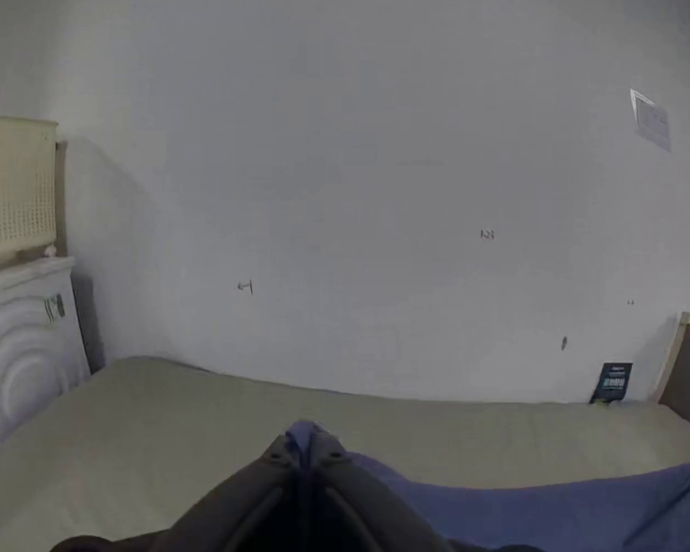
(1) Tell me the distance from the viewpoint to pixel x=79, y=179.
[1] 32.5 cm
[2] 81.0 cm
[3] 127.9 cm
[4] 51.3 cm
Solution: [2]
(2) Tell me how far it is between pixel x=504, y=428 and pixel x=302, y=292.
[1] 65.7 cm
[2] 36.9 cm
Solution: [1]
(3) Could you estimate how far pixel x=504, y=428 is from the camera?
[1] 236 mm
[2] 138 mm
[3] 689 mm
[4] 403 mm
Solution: [3]
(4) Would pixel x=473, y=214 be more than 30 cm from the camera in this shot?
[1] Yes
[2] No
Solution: [1]
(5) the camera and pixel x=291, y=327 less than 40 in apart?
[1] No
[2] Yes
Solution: [2]
